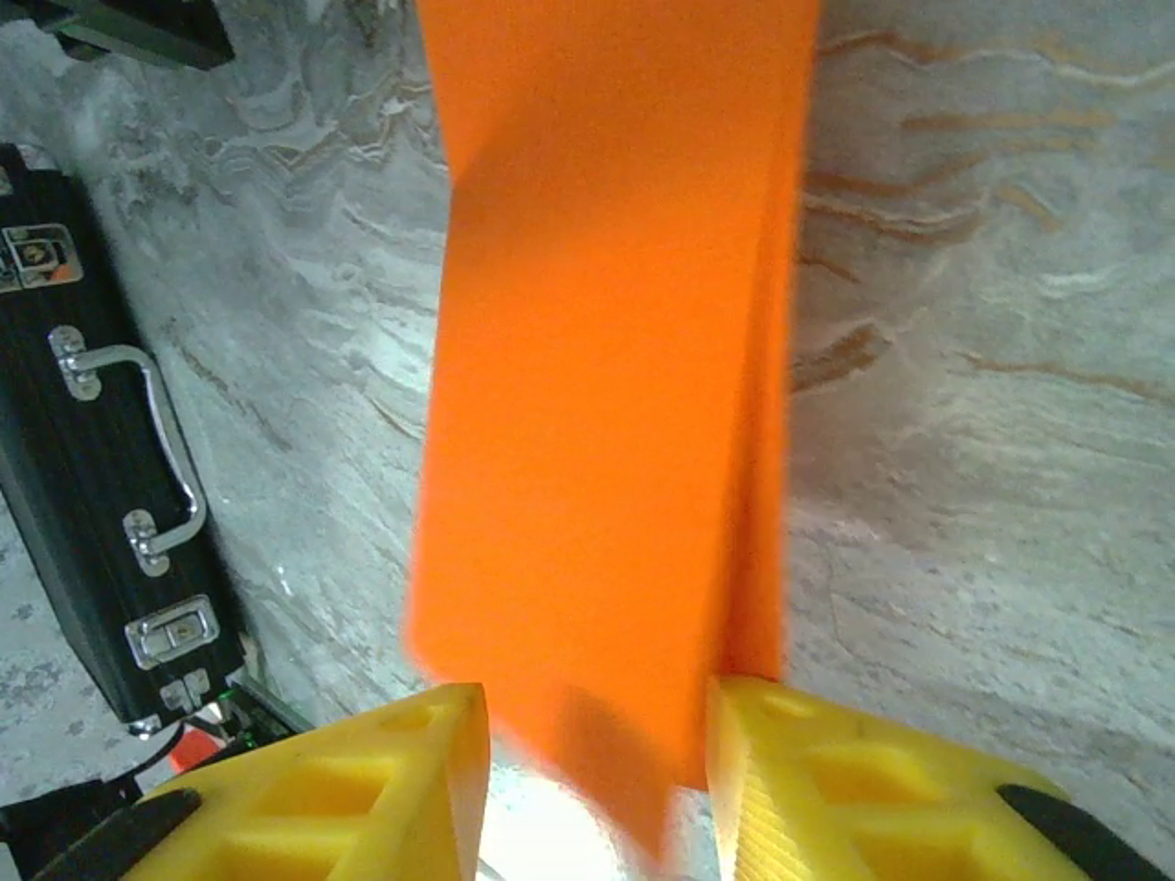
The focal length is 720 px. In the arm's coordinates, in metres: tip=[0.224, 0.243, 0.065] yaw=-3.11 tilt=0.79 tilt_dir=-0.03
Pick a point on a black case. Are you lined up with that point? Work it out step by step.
Black case: pixel (92, 445)
Where the gripper would land if lowered vertically: (758, 590)
Offset right in the picture ≈ -0.347 m
Offset up in the picture ≈ -0.061 m, after correcting for the viewing angle (in raw pixels, the point is above the landing spot)
Picture right, in the arm's axes = (cos(yaw), sin(yaw)) = (cos(-3.11), sin(-3.11)) = (-1.000, -0.032)
Picture up, in the arm's axes = (-sin(yaw), cos(yaw)) = (0.032, -1.000)
Move = offset right × picture right + offset up × picture up = -0.347 × (-1.000, -0.032) + (-0.061) × (0.032, -1.000) = (0.345, 0.072) m
New position = tip + move = (0.224, 0.243) + (0.345, 0.072) = (0.569, 0.315) m
Length of the move = √(0.345² + 0.072²) = 0.352 m
Lined up (within 0.02 m)? 0.352 ≥ 0.02, so no
